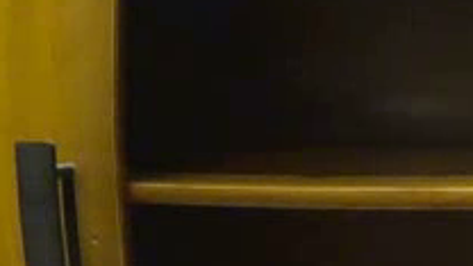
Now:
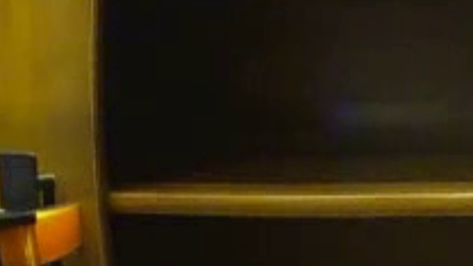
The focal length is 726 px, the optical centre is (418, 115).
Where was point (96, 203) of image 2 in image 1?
[116, 193]
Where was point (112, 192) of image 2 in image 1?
[131, 182]
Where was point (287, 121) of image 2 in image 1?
[316, 114]
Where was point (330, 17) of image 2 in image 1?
[360, 9]
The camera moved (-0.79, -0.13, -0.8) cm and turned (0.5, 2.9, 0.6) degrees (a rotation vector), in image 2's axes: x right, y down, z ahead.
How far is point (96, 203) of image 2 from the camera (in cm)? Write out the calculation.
Same point in image 1: (116, 193)
Lens distortion: too large to triangulate
Depth ≈ 43.4 cm
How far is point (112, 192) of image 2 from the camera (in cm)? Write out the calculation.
Same point in image 1: (131, 182)
Lens distortion: too large to triangulate
Depth ≈ 44.4 cm
